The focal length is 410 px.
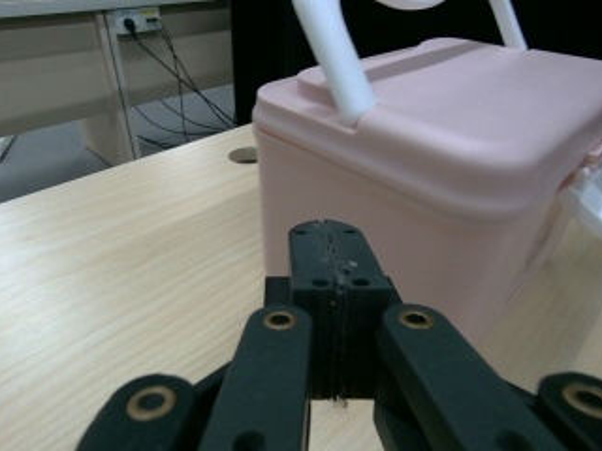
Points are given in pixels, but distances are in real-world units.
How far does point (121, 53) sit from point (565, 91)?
1603 mm

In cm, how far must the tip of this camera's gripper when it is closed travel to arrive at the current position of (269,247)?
16.9

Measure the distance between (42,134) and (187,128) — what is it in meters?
0.761

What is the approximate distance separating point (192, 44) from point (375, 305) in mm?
1768

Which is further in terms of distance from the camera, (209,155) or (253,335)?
(209,155)

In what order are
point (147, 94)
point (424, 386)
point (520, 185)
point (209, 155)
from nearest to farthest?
point (424, 386), point (520, 185), point (209, 155), point (147, 94)

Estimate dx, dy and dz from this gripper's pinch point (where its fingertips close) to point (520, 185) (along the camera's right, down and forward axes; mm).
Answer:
(76, -23, 41)

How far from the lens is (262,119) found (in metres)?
0.226

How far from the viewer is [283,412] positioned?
5.0 cm

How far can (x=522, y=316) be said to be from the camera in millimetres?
292

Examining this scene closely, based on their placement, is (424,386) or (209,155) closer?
(424,386)

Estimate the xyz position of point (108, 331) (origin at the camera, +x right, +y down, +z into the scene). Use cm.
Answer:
(-12.9, 7.1, 26.7)

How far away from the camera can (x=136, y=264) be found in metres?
0.326

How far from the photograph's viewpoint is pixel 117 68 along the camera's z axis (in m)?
1.494

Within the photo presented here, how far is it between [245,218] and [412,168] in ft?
0.785

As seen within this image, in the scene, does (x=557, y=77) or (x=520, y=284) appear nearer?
(x=557, y=77)

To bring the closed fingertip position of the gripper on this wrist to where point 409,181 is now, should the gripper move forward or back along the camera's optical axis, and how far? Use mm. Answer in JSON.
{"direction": "forward", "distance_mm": 56}

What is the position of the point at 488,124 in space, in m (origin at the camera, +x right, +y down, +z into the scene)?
(0.077, -0.042, 0.171)

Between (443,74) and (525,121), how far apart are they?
2.85 inches

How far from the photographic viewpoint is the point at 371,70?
223mm

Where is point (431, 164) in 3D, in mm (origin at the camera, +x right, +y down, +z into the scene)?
(51, -24, 162)

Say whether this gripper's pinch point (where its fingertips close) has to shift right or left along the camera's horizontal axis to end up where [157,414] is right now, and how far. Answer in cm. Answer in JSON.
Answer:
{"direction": "left", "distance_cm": 2.5}

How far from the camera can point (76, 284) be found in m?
0.303

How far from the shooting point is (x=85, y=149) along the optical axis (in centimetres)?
195.6

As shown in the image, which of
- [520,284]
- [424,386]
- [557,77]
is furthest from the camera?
[520,284]

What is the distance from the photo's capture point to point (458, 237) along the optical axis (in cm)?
16.9

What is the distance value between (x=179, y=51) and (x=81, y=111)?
44.2cm
